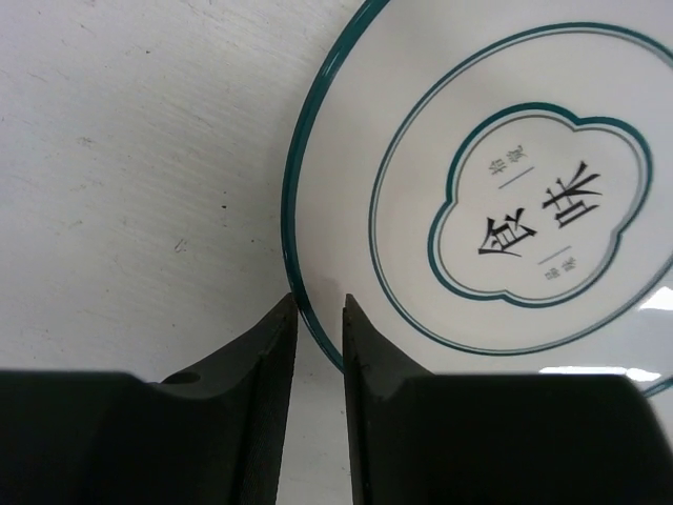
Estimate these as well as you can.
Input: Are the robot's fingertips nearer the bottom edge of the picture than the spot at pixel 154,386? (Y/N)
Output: N.
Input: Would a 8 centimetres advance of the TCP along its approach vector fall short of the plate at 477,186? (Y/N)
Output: N
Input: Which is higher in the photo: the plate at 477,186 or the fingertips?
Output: The plate at 477,186 is higher in the photo.
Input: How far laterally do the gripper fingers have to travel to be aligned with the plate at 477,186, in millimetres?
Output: Should be 60 millimetres right.
